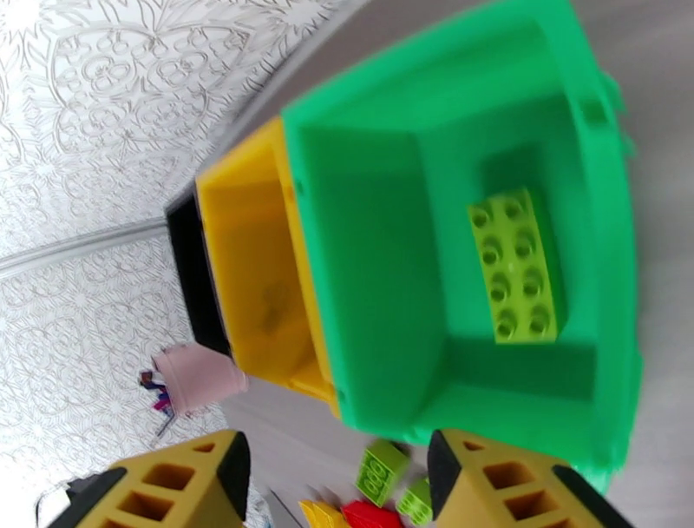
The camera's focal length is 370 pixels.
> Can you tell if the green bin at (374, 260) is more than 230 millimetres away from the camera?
nope
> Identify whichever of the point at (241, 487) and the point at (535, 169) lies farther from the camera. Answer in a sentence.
Of the point at (241, 487) and the point at (535, 169), the one sitting further away is the point at (535, 169).
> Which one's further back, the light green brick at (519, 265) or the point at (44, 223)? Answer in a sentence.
Of the two, the light green brick at (519, 265) and the point at (44, 223), the farther is the point at (44, 223).
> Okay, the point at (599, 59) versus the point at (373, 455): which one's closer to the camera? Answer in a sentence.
Between the point at (599, 59) and the point at (373, 455), the one closer to the camera is the point at (599, 59).
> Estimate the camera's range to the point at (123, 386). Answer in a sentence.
From the viewpoint of this photo, the point at (123, 386) is 615 millimetres away.
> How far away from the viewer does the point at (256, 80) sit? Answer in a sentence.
The z-distance from the camera to the point at (256, 80) is 307 millimetres.
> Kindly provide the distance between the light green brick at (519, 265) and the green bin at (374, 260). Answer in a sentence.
The distance of the light green brick at (519, 265) from the green bin at (374, 260) is about 63 millimetres.
